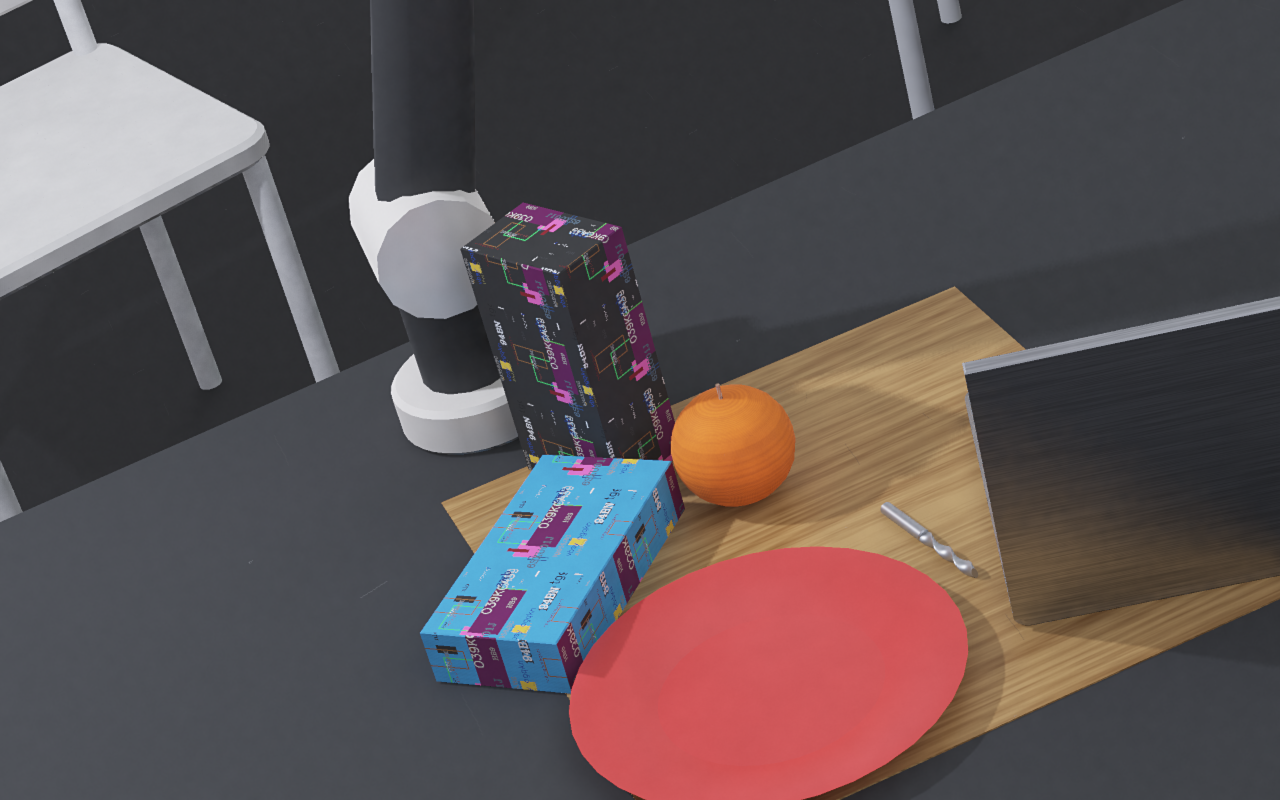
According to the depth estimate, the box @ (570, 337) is 1.71 m from the camera.
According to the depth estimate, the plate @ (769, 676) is 1.59 m from the camera.
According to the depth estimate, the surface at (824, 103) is 3.71 m from the camera.
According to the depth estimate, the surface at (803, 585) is 1.64 m from the camera.
